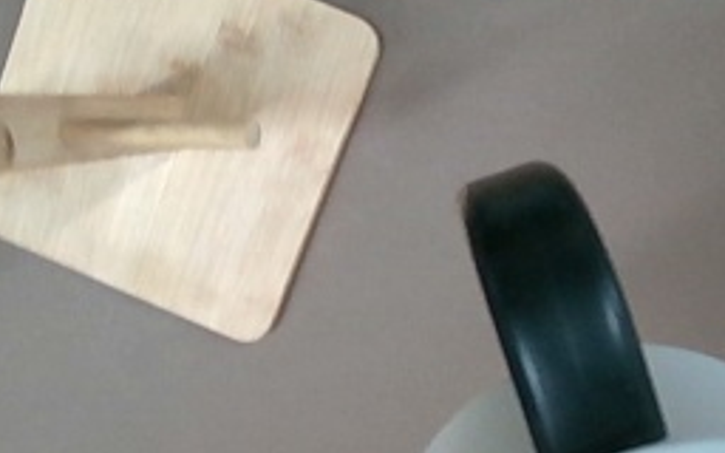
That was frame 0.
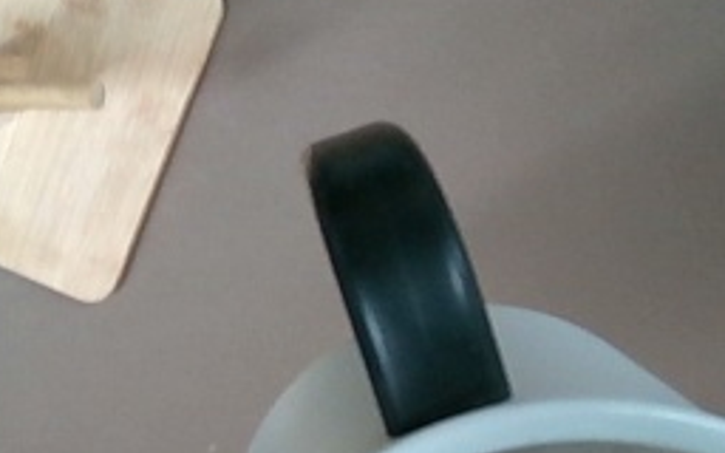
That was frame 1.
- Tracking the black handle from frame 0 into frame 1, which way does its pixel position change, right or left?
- left
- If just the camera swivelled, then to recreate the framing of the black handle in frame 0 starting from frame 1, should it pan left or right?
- left
